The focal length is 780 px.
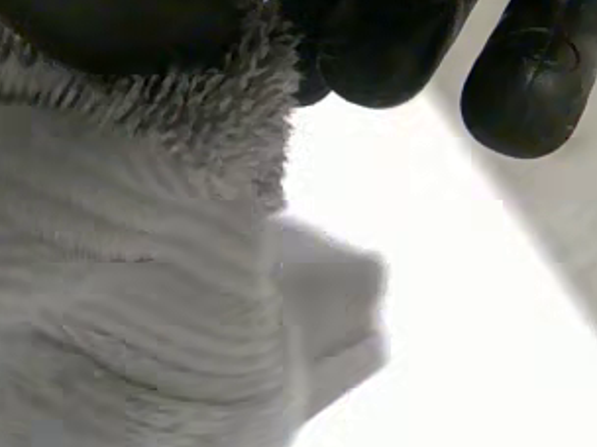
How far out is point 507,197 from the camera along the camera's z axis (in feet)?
2.157

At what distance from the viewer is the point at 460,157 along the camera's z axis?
0.646 metres

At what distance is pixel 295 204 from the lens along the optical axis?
18.12 inches

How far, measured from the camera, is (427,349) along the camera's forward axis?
18.50 inches

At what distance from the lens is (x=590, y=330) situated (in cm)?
63.4

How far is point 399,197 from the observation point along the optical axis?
54.6 centimetres

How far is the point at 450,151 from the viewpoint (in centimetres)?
64.2

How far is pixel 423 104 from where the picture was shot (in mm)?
647

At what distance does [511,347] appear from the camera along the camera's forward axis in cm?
53.8
